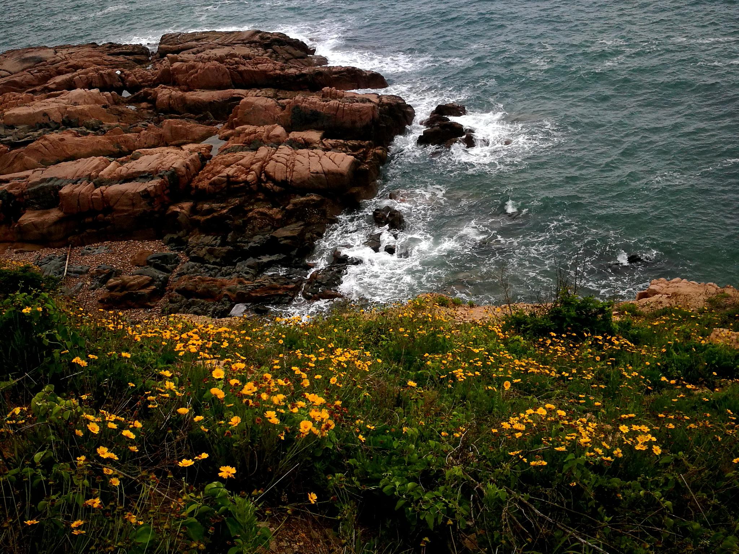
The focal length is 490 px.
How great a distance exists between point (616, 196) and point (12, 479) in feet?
70.1

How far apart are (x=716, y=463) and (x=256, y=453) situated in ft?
13.9

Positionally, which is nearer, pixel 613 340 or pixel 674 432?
pixel 674 432

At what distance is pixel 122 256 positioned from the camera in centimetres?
1947

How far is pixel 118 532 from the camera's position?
2.93 meters

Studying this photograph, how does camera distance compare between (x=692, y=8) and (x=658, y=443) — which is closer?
(x=658, y=443)

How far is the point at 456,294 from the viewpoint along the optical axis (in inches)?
656

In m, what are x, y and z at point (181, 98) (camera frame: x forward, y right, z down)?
(27.62, -10.71, -10.16)

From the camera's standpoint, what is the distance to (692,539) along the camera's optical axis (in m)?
3.63

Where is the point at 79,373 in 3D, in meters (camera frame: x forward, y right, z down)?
(4.36, -2.61, 0.87)

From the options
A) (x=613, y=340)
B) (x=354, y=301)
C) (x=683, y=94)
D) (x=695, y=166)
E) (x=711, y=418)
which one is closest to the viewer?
(x=711, y=418)

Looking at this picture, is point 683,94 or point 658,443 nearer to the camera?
point 658,443

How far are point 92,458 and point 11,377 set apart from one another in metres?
1.80

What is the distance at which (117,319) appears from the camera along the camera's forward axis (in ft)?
24.1

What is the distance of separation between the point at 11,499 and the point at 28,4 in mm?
73291

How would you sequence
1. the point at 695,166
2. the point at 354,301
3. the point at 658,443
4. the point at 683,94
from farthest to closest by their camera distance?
the point at 683,94, the point at 695,166, the point at 354,301, the point at 658,443

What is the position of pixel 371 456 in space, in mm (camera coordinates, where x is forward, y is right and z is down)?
(4215, 14, 1559)

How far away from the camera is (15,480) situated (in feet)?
9.89

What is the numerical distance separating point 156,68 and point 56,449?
35.7 meters

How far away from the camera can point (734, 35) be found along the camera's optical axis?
28297 millimetres

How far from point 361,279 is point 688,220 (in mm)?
12365

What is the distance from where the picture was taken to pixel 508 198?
2094 cm

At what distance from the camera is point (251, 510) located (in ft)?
10.4
